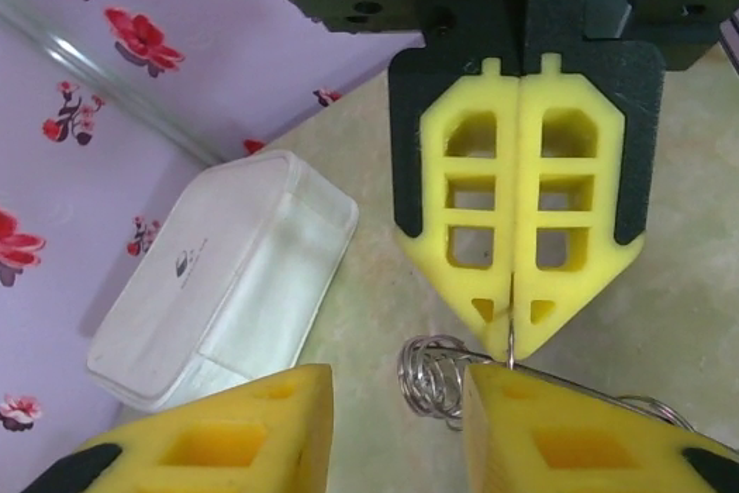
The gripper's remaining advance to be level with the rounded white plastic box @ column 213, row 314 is 10.5in.
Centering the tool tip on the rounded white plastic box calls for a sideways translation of 5.9in left.
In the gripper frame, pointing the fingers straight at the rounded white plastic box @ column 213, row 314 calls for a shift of 5.9in left and 9.3in down.
